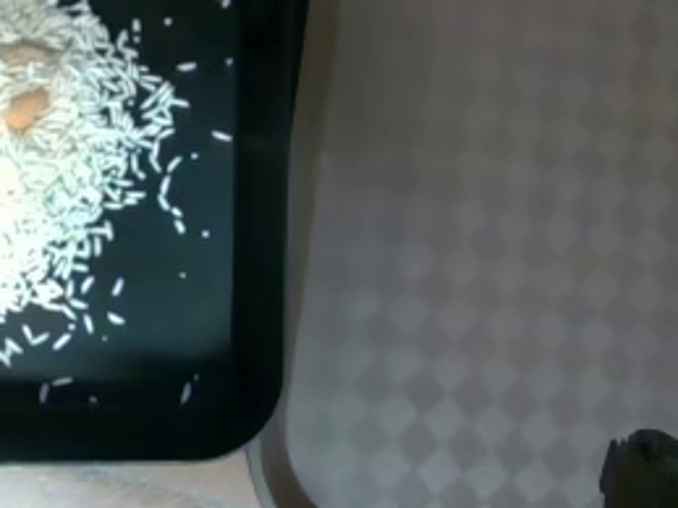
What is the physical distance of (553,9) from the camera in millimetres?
319

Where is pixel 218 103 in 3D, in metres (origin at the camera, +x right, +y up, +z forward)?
(-0.041, 0.051, 0.284)

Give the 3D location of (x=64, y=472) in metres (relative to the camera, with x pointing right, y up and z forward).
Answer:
(-0.089, -0.071, 0.273)

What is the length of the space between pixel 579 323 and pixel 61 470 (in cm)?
18.7

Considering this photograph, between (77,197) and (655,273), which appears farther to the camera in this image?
(655,273)

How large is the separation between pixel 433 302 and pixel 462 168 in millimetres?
48

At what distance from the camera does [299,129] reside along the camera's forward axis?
0.290m

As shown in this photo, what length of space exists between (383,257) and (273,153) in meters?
0.055

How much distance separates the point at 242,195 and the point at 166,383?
67mm

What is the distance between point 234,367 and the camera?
28.4 cm

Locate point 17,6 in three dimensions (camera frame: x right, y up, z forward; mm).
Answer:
(-105, 80, 260)

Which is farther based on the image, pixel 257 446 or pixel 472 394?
pixel 472 394

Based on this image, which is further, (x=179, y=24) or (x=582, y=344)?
(x=582, y=344)

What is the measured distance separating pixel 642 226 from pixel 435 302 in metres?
0.085

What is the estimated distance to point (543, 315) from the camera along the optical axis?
1.036 ft

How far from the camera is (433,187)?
0.305 metres

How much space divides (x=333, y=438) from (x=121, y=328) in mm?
80

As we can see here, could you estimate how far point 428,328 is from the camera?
0.304 metres

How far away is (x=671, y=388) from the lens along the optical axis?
329 millimetres

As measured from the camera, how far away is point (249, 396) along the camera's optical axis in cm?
26.7

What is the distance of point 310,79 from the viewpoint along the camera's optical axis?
0.958 feet
